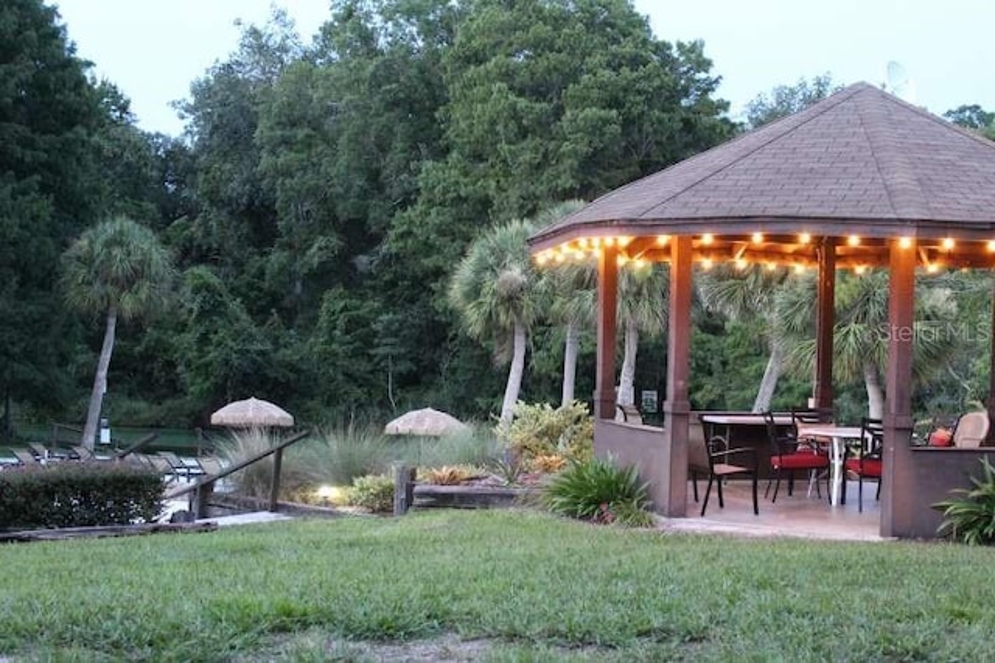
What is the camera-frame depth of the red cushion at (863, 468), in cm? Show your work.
Edge pixels: (844, 466), (881, 469)
Actual size across the line of sight ≈ 35.0 cm
Apparent size = √((881 − 844)² + (469 − 466)²) = 37 px
Focal length ≈ 1190 px
Depth = focal length × actual size ÷ apparent size = 1190 × 35.0 ÷ 37 = 1125.7 cm
